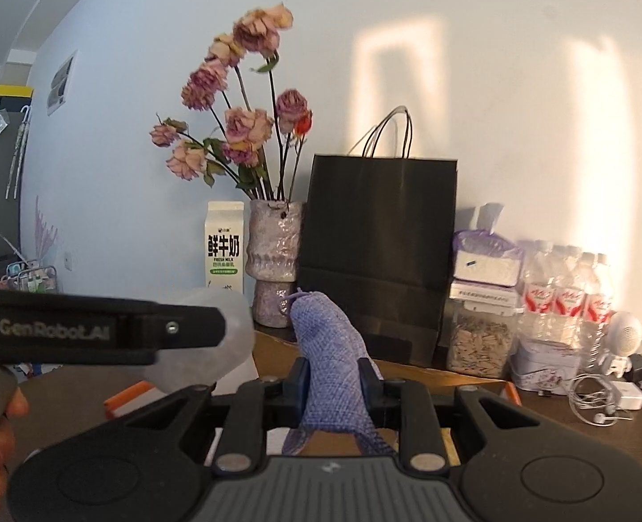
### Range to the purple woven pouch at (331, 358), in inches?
4.7

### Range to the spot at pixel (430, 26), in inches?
20.9

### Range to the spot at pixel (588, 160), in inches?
17.3

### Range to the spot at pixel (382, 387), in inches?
3.9

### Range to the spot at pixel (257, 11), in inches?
13.9

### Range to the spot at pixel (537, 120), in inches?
18.6

